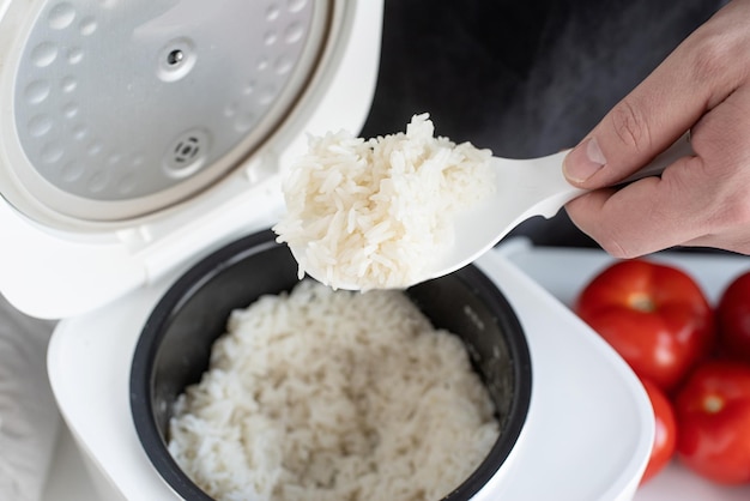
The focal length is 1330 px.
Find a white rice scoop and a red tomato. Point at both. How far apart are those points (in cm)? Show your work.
White rice scoop: at (518, 206), depth ≈ 51.2 cm
Red tomato: at (649, 318), depth ≈ 65.0 cm
Difference across the image ≈ 9.4 cm
Depth difference = 65.0 - 51.2 = 13.8 cm
Distance = √(difference across the image² + depth difference²) = √(9.4² + 13.8²) = 16.7 cm
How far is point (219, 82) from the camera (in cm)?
54.4
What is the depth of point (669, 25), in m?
0.616
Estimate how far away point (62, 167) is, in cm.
52.1
